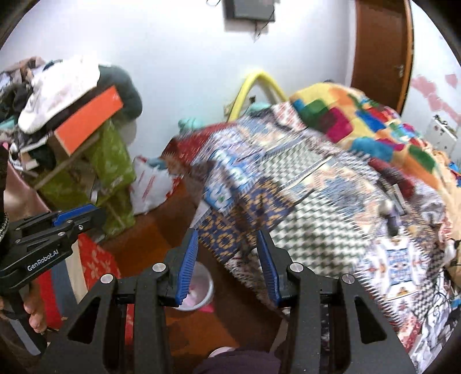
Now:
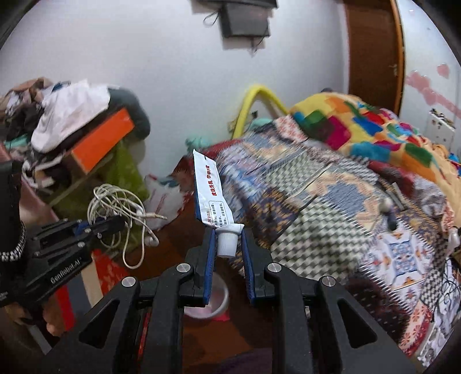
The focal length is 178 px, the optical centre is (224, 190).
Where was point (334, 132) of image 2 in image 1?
[335, 124]
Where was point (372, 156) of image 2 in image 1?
[374, 153]
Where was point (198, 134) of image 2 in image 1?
[192, 116]
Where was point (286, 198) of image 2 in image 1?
[280, 190]
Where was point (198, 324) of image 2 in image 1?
[182, 315]
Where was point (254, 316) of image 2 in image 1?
[239, 309]
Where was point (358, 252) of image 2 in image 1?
[354, 256]
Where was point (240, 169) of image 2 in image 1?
[232, 155]
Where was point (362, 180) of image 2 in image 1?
[362, 177]
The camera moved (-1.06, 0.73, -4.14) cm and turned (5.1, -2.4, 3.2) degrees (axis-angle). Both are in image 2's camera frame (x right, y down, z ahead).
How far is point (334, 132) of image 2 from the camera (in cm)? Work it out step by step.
Same point in image 1: (335, 124)
Lens distortion: too large to triangulate
Estimated depth: about 66.6 cm
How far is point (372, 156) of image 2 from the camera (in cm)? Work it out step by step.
Same point in image 1: (374, 153)
Lens distortion: too large to triangulate
Estimated depth: about 49.5 cm
